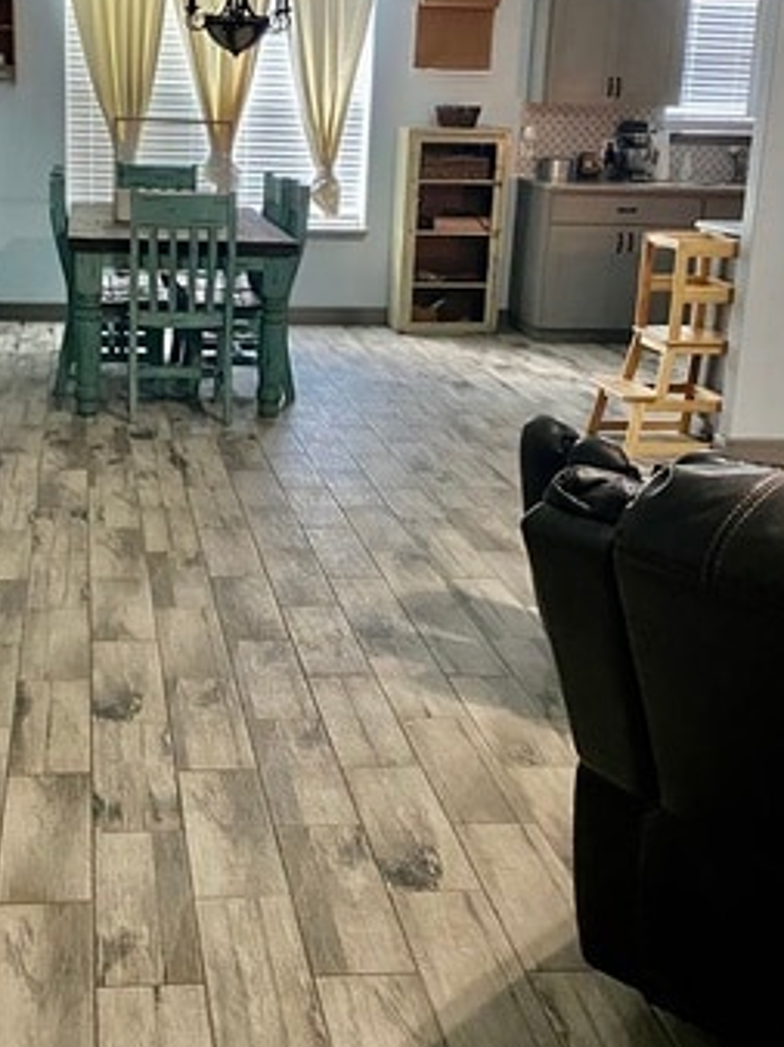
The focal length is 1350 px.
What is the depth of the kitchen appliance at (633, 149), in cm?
815.6
